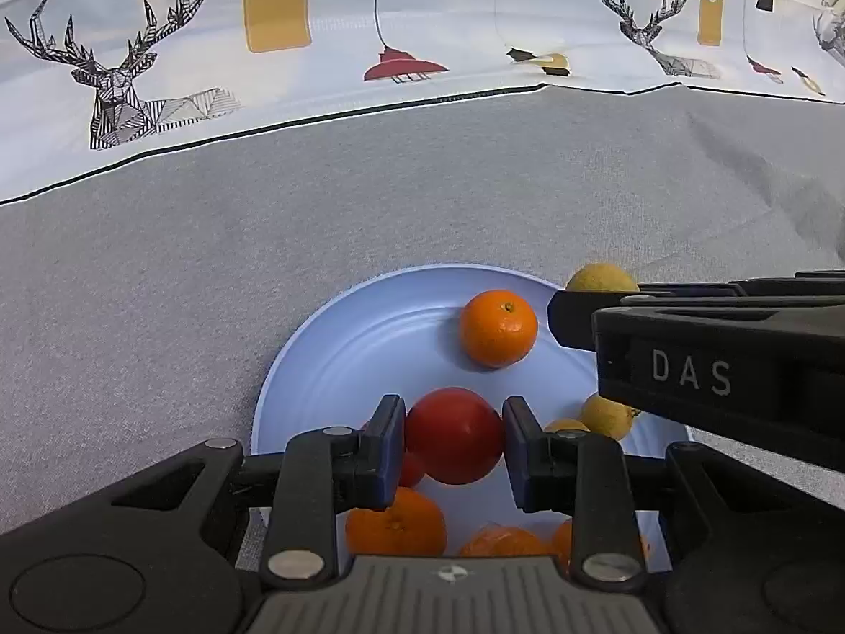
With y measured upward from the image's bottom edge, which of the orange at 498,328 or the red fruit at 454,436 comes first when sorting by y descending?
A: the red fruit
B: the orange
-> B
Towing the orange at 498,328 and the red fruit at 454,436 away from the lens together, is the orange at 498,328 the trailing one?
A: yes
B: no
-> B
